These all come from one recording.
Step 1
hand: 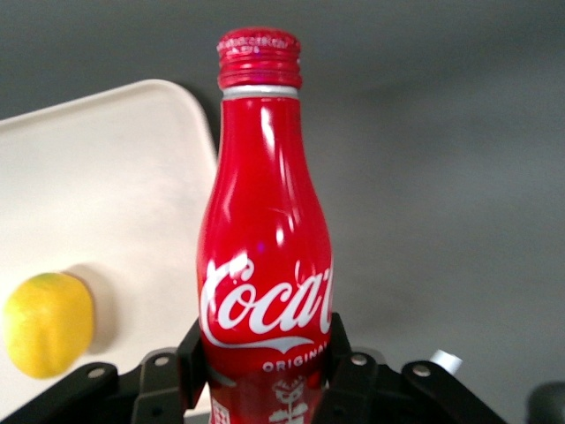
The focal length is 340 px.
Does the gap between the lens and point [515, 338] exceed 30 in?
Nope
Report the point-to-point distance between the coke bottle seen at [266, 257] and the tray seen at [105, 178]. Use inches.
My estimate is 8.3 in.
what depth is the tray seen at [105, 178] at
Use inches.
10.3 in or so.
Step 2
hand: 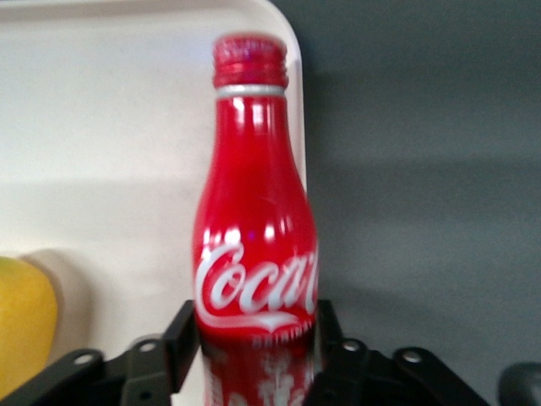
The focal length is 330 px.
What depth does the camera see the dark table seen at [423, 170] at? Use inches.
Depth: 6.5 in.
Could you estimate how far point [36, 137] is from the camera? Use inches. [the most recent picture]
Looks like 6.6 in.
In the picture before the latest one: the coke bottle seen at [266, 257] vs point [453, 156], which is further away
Point [453, 156], by depth.
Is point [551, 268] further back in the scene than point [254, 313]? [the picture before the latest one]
Yep
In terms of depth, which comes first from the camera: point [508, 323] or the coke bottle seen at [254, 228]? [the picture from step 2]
The closer one is the coke bottle seen at [254, 228].
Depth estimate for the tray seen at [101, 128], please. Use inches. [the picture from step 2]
Close to 6.6 in.
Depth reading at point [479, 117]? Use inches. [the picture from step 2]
Somewhere near 6.3 in.
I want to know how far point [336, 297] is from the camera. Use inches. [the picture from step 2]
Its depth is about 6.9 in.
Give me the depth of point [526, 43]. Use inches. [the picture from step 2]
Estimated at 6.1 in.
